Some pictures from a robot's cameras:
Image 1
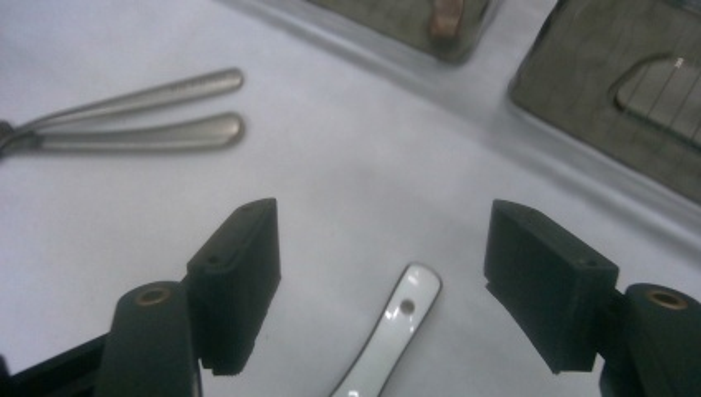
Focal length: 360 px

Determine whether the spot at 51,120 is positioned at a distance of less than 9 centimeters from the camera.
No.
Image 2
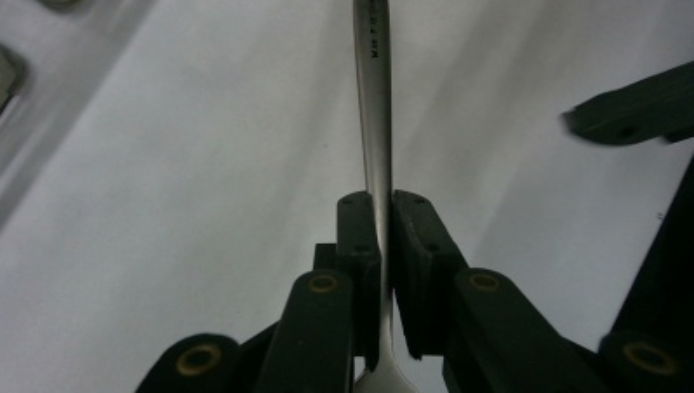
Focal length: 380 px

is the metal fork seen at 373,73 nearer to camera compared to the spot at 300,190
Yes.
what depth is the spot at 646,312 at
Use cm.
The camera is 16.2 centimeters from the spot at 646,312.
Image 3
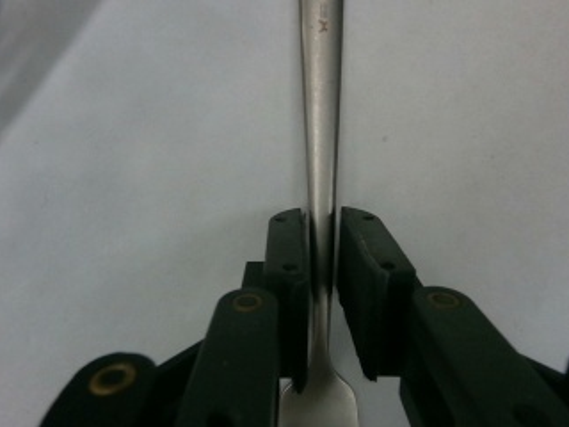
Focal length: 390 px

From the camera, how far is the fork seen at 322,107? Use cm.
Its depth is about 10.9 centimeters.
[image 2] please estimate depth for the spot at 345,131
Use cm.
Approximately 15.6 centimeters.
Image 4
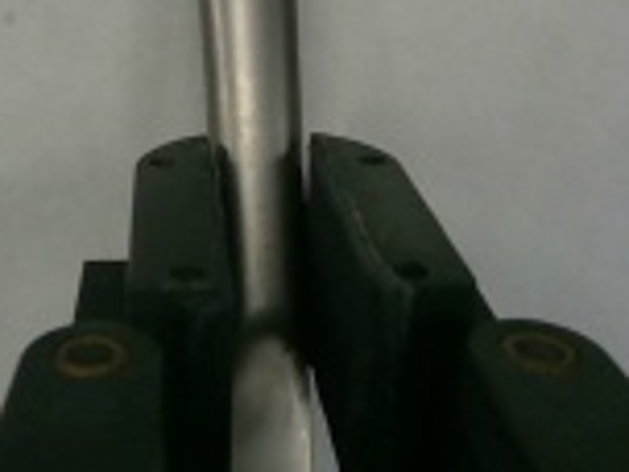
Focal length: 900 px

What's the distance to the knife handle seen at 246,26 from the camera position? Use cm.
Depth: 9.6 centimeters.
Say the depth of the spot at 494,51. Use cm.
The depth is 12.9 centimeters.
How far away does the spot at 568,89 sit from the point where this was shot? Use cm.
About 13.2 centimeters from the camera.
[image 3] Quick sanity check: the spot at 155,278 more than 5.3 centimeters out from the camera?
Yes.
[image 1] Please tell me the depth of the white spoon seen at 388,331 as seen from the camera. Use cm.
Roughly 15.3 centimeters.
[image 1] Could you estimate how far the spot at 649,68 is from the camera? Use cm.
Roughly 11.6 centimeters from the viewpoint.
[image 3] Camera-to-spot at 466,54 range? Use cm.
11.2 centimeters or so.
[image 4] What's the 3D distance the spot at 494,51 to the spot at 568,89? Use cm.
That's roughly 1.2 centimeters.
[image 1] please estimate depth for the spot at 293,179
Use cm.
It's roughly 17.7 centimeters from the lens.
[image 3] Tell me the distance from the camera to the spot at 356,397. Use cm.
It's 10.2 centimeters away.
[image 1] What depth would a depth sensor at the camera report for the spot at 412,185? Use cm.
Maybe 17.1 centimeters.
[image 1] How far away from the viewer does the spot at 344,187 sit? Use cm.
Roughly 17.4 centimeters.
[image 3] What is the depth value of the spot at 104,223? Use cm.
I'd say 11.0 centimeters.
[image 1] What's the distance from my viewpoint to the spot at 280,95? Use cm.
Roughly 19.0 centimeters from the viewpoint.
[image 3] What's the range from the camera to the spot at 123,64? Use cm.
That's 11.0 centimeters.
